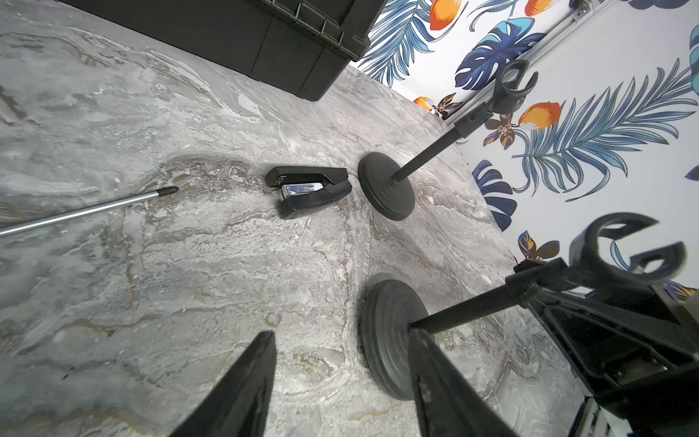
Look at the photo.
Using the camera on the wrist, should the hand be nudged up or down to point right at the black toolbox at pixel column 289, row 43?
[1] up
[2] down
=> 1
does the gripper need to shift left to line up with the thin black metal pole at pixel column 496, row 299
[1] Yes
[2] No
=> 2
Should the end effector go left or right so it's aligned with the black toolbox?
[1] left
[2] right
=> 1
What forward advance puts the fingertips level with the black toolbox?
[1] 51.7 centimetres
[2] 25.7 centimetres
=> 2
